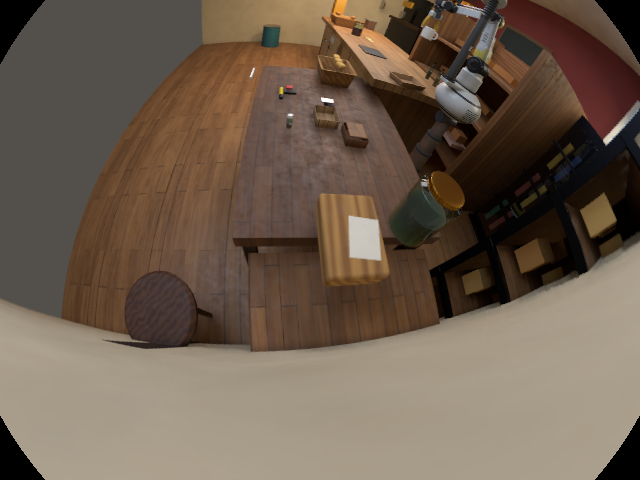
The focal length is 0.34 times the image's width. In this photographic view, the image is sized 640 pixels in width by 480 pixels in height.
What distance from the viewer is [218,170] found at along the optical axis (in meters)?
1.827

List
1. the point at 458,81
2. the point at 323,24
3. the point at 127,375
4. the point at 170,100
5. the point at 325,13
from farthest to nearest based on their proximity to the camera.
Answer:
the point at 323,24 > the point at 325,13 > the point at 170,100 > the point at 458,81 > the point at 127,375

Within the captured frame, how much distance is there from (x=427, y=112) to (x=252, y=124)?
1.561m

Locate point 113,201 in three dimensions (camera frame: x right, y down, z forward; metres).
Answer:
(-2.020, -0.377, 1.454)

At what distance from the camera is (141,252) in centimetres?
136.3

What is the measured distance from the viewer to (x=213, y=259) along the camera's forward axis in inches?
58.75

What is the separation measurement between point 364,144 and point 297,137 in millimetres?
350

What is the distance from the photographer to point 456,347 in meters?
0.253

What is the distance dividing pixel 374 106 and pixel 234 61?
348.1 cm

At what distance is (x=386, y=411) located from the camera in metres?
0.107

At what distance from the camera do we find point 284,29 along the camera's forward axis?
11.399ft

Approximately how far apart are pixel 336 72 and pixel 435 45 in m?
1.734

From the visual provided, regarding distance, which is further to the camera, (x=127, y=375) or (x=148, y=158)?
(x=148, y=158)

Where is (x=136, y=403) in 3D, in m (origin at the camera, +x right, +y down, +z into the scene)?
(-0.137, 0.122, 0.090)

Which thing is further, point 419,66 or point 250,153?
point 419,66

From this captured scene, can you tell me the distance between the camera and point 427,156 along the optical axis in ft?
4.698

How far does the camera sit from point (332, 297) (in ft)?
2.804

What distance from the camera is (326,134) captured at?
1089 mm

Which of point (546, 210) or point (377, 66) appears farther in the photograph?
point (377, 66)

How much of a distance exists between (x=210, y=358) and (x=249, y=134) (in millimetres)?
990

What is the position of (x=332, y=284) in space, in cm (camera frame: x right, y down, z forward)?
(3.8, 13.5, 65.5)

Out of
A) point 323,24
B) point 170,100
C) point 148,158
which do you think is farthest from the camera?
point 323,24

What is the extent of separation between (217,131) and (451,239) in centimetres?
280.4
